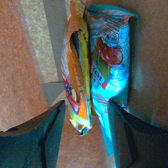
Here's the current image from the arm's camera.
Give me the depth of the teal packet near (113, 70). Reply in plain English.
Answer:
The teal packet near (113, 70) is at a depth of 11.1cm.
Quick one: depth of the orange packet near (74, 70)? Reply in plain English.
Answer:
The orange packet near (74, 70) appears at a camera distance of 14.0cm.
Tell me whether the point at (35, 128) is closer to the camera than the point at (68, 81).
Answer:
Yes
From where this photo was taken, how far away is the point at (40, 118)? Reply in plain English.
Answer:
Along the camera's viewing axis, the point at (40, 118) is 9.4cm out.
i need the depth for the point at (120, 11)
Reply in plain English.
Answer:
The camera sees the point at (120, 11) at a depth of 9.6cm.
